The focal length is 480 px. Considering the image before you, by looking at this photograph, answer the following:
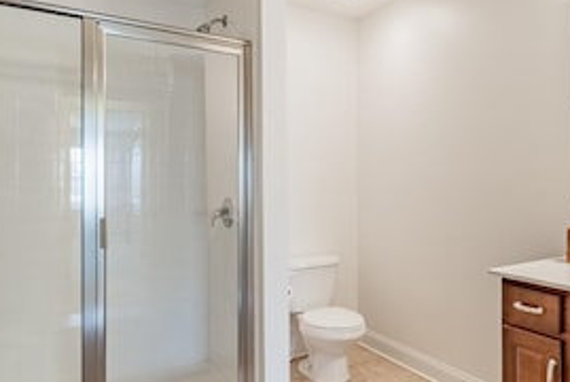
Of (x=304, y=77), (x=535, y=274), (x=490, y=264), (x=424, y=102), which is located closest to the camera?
(x=535, y=274)

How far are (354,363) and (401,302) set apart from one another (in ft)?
1.71

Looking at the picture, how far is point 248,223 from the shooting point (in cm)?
257

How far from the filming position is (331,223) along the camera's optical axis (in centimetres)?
359

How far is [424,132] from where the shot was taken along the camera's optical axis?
113 inches

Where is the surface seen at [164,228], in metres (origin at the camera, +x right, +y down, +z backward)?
(-0.63, 0.22, -3.16)

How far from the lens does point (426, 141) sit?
286cm

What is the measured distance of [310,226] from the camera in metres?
3.52

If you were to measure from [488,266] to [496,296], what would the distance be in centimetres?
16

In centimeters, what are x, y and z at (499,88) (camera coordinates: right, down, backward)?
(114, -55, -232)

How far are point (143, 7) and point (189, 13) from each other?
0.26 meters

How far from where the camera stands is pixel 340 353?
2893 mm

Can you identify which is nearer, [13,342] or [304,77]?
[13,342]

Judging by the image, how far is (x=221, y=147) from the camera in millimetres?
2876

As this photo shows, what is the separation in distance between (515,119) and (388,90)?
114 centimetres

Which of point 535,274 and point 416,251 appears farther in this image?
point 416,251

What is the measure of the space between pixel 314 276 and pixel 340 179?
30.6 inches

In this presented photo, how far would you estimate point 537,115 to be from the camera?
6.91ft

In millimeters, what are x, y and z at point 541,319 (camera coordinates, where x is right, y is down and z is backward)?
(889, 449, -1483)

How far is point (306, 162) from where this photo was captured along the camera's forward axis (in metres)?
3.51

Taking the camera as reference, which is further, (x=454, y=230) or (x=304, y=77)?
(x=304, y=77)

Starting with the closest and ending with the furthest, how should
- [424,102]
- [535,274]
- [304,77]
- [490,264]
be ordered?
[535,274] < [490,264] < [424,102] < [304,77]

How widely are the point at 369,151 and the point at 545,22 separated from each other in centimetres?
164
